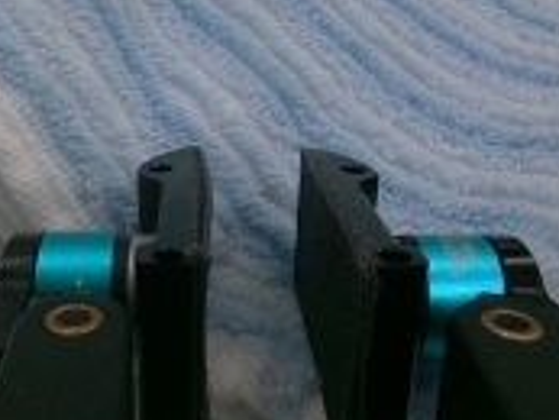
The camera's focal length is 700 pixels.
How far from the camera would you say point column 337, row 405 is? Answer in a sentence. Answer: From the lens, point column 337, row 405 is about 82 millimeters away.
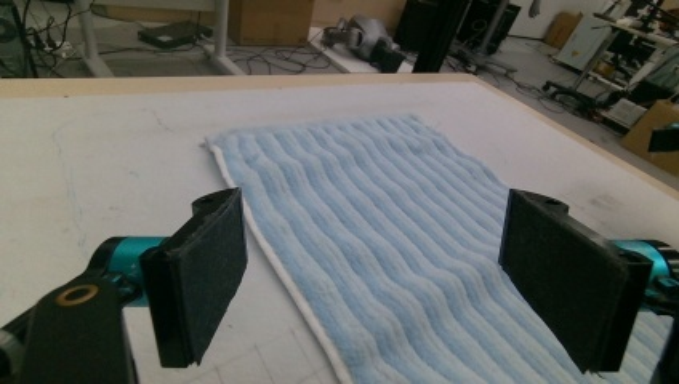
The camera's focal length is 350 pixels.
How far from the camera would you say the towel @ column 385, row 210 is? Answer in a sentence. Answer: From the lens, the towel @ column 385, row 210 is about 278 millimeters away.
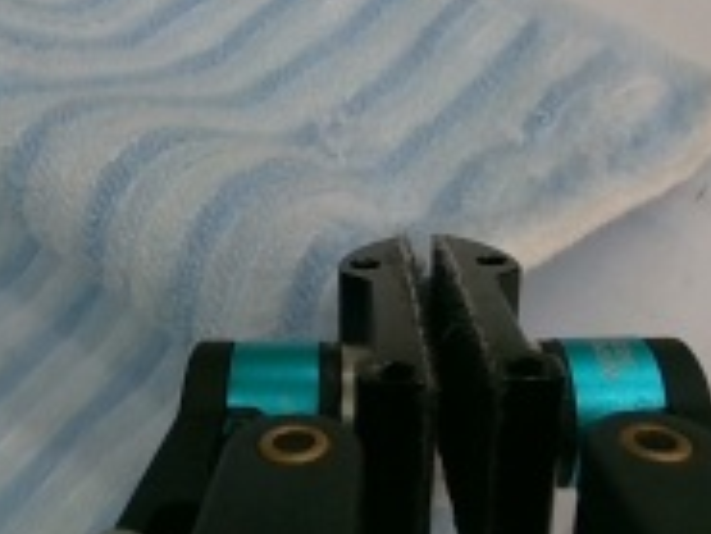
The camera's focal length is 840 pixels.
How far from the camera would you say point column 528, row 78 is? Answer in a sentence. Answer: From the lens, point column 528, row 78 is about 179 millimeters away.
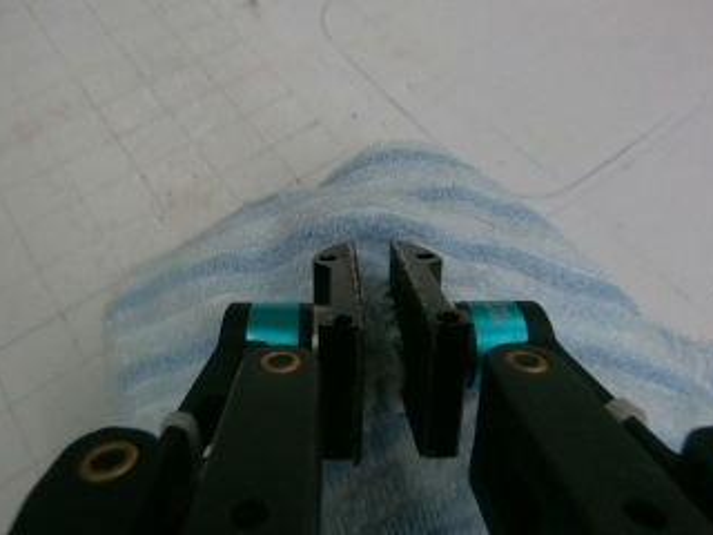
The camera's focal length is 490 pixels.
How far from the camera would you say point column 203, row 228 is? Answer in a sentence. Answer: From the lens, point column 203, row 228 is about 171 millimeters away.
